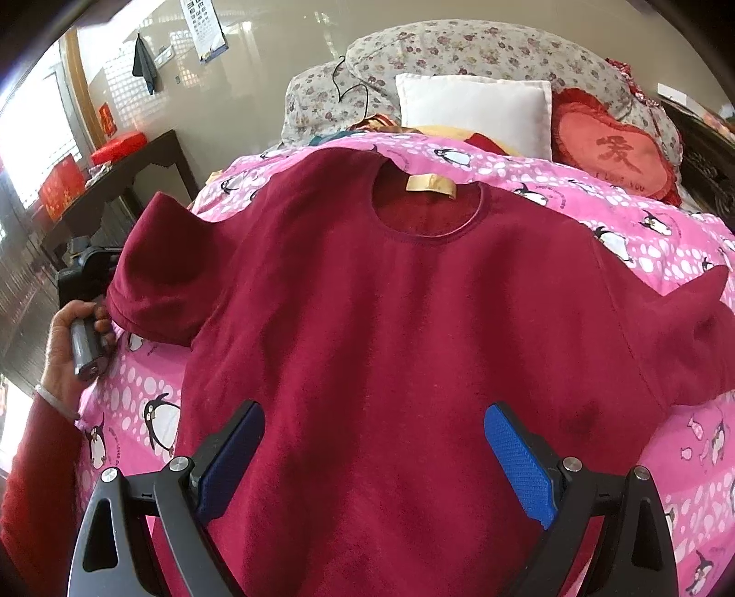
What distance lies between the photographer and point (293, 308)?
0.192 m

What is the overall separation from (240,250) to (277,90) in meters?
1.195

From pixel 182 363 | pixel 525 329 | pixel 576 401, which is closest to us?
pixel 576 401

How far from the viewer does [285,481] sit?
143 millimetres

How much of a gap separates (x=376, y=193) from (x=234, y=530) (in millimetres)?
285

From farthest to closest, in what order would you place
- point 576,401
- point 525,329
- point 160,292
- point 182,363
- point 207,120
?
point 207,120
point 182,363
point 160,292
point 525,329
point 576,401

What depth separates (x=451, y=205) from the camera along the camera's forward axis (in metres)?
0.229

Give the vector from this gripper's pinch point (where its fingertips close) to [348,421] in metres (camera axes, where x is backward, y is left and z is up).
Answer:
(-0.029, 0.013, -0.019)

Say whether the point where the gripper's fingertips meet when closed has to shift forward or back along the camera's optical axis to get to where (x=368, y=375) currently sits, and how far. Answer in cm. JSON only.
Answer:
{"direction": "forward", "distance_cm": 3.9}

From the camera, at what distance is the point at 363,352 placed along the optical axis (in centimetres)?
17.5

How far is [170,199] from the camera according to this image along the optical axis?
0.617 feet

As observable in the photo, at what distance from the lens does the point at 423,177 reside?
24.2 centimetres

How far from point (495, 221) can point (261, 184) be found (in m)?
0.272

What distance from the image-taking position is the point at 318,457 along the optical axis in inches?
5.84

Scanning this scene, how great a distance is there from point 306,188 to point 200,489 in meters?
0.220

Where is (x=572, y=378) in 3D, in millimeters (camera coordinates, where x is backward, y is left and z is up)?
(-131, -117, -30)

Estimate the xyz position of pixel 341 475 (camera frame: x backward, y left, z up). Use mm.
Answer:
(-142, 16, -84)

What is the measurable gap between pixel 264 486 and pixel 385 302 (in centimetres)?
14.2

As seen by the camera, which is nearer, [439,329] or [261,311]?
[439,329]

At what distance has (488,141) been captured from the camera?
46.3cm

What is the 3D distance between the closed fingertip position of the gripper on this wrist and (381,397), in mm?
33

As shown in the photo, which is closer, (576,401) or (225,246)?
(576,401)

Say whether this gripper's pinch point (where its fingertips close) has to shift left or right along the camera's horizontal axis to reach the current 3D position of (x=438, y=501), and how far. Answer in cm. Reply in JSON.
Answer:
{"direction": "right", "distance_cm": 3.4}

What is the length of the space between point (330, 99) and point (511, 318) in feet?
2.770

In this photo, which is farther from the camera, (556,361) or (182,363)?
(182,363)

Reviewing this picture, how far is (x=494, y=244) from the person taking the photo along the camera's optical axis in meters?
0.190

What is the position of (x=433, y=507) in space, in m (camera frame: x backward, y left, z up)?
(-0.120, -0.032, -0.092)
